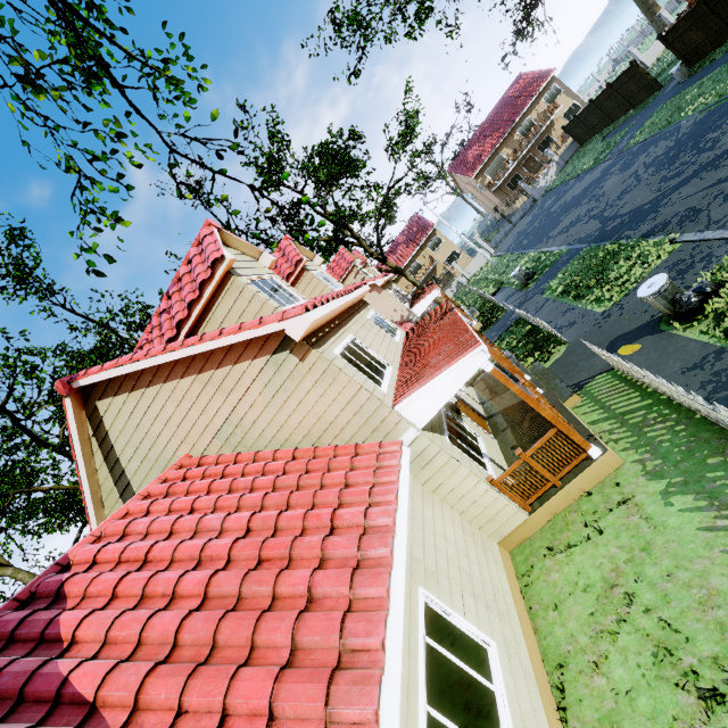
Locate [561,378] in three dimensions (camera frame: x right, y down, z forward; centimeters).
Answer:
(568, 41, 1048)

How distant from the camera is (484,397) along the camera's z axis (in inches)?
515

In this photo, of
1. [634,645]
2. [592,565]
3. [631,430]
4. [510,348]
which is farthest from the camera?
[510,348]

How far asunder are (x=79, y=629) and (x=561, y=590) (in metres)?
6.78

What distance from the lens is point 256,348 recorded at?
712cm

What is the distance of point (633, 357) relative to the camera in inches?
337

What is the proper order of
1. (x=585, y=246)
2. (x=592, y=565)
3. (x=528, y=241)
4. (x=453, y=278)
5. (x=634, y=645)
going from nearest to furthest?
(x=634, y=645)
(x=592, y=565)
(x=585, y=246)
(x=528, y=241)
(x=453, y=278)

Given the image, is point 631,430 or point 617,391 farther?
point 617,391

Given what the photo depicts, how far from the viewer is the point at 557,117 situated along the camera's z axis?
137ft

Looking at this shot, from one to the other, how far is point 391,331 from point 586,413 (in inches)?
268

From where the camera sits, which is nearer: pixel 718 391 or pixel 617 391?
pixel 718 391

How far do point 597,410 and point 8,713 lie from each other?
10.2 m

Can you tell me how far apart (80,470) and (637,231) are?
1834 centimetres

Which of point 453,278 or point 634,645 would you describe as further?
point 453,278

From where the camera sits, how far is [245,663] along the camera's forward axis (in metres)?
3.41

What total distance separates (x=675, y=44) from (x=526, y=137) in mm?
22019

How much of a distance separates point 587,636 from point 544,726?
53.0 inches

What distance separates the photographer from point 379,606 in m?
3.76

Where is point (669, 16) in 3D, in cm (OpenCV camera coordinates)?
(2557, -2909, 3047)

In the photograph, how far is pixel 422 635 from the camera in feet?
14.5

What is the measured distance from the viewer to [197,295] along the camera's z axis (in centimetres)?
728

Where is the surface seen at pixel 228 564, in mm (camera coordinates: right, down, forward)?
(-1756, 2594, 4703)

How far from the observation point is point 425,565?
551cm
